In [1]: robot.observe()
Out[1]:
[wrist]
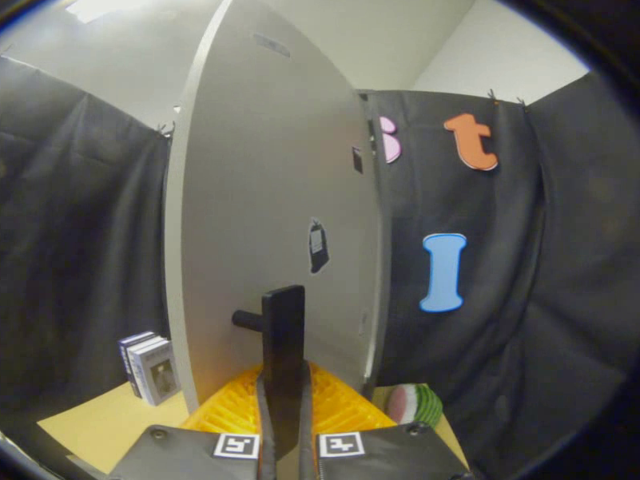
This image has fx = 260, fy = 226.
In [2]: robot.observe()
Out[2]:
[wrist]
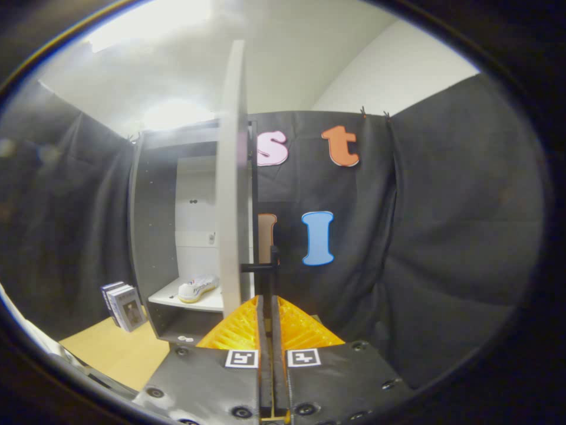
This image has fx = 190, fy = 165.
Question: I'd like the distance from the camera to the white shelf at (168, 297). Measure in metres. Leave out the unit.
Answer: 0.469

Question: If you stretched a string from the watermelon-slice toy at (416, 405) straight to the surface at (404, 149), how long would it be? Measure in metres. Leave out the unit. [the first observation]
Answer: 0.858

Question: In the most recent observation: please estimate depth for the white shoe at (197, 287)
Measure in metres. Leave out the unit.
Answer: 0.489

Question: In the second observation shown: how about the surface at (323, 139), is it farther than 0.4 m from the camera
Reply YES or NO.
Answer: YES.

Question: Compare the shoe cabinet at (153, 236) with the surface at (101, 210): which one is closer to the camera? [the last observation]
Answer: shoe cabinet at (153, 236)

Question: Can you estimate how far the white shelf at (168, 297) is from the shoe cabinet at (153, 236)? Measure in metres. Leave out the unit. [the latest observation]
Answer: 0.234

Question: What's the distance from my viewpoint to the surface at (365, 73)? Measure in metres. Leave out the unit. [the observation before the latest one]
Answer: 1.450

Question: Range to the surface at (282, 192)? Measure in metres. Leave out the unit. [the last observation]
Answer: 0.888

